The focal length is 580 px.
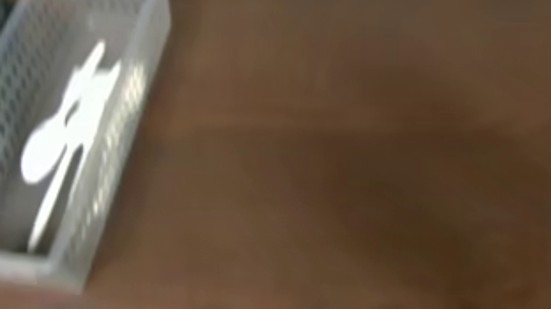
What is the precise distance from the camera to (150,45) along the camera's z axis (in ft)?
1.981

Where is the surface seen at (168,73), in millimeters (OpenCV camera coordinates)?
(-113, -88, 637)

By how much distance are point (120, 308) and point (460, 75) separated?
16.42 inches

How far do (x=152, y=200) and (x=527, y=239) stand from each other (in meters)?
0.356

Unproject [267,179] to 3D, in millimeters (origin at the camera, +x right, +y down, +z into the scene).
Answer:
(-6, 24, 564)

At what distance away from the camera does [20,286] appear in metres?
0.520

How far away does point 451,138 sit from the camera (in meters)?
0.578

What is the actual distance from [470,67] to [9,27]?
470 mm

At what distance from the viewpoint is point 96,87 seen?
622 millimetres

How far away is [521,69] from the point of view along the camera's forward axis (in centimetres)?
62.2

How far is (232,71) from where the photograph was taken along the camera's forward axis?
0.635 metres

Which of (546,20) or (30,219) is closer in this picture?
(30,219)

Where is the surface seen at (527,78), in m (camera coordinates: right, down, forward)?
(0.284, -0.086, 0.615)

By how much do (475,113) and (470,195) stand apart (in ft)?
0.324

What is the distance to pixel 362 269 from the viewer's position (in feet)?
1.684

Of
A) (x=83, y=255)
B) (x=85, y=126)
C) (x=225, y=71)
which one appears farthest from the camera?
(x=225, y=71)

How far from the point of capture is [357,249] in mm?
522

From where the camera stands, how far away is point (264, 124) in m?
0.597

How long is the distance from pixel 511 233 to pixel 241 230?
254 mm

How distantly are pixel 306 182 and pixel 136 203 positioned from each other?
6.32 inches

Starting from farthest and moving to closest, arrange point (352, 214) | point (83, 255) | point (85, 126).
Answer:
point (85, 126)
point (352, 214)
point (83, 255)

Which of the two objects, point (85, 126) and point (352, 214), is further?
point (85, 126)
